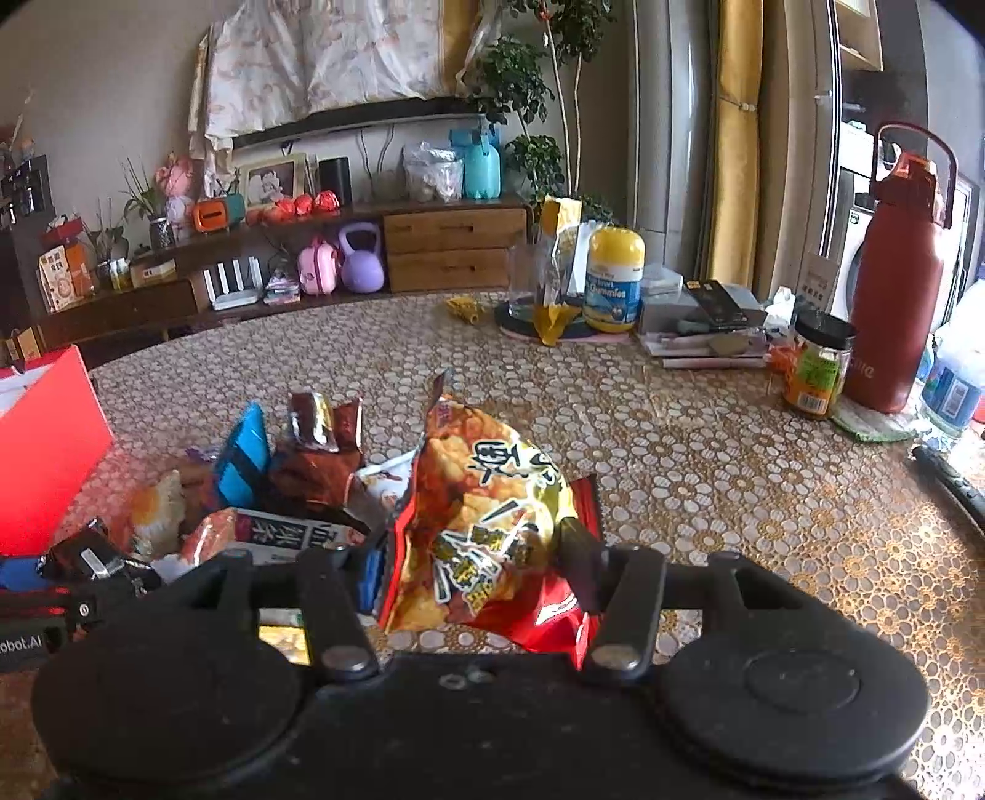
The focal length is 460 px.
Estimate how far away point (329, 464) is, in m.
0.239
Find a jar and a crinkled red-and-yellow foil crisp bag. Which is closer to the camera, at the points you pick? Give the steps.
Jar: at (822, 337), depth: about 30.4 cm
Crinkled red-and-yellow foil crisp bag: at (487, 501), depth: about 12.3 cm
Compare the depths: 12.3 < 30.4
Closer: crinkled red-and-yellow foil crisp bag
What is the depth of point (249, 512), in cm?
21.2
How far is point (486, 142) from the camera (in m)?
1.402
